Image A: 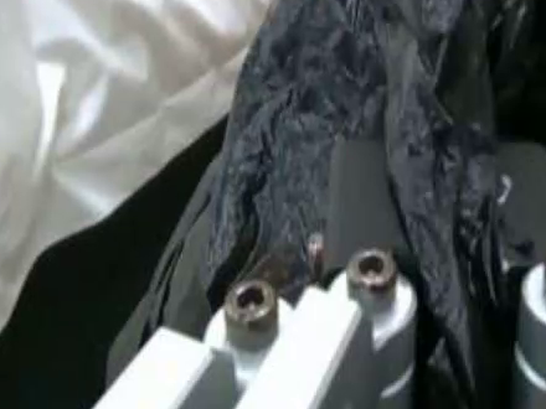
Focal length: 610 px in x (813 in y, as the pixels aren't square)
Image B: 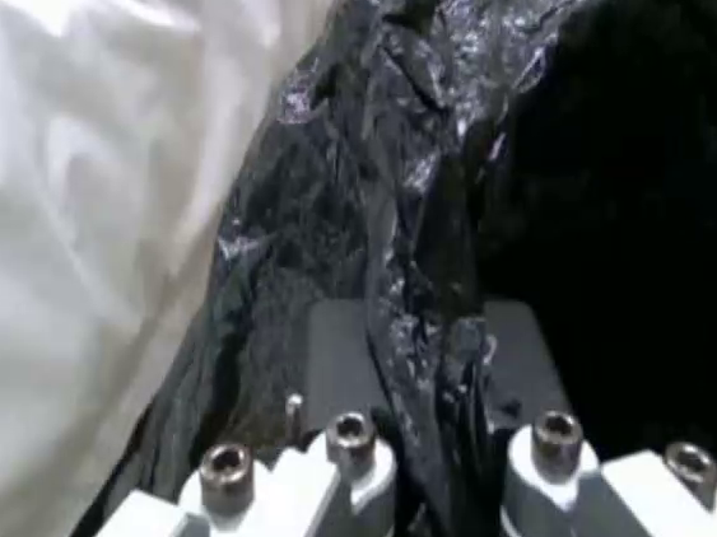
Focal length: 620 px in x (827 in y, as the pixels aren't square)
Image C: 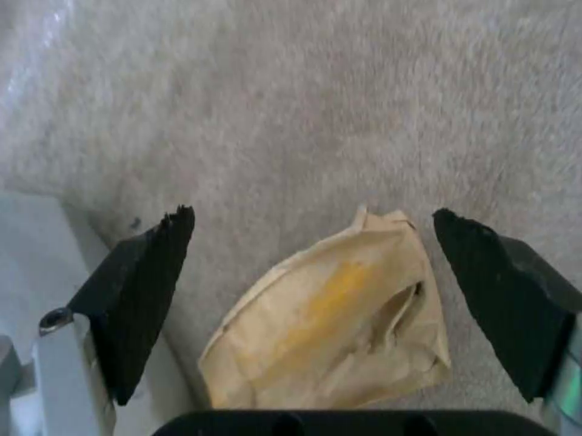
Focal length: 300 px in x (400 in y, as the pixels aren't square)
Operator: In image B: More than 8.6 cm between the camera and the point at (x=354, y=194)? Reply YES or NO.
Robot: YES
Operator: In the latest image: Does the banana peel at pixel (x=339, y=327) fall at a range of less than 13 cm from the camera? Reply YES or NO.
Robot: NO
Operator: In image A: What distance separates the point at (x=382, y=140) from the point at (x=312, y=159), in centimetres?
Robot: ~1.6 cm
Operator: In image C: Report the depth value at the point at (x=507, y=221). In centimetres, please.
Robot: ~20.6 cm
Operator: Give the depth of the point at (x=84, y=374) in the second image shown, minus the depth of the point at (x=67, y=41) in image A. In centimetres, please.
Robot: -7.4 cm
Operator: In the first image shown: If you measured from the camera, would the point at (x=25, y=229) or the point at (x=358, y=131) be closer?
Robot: the point at (x=358, y=131)
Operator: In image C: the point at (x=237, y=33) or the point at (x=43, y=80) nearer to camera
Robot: the point at (x=237, y=33)
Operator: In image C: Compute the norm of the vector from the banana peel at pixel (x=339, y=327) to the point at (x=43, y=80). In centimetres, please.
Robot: ~37.6 cm
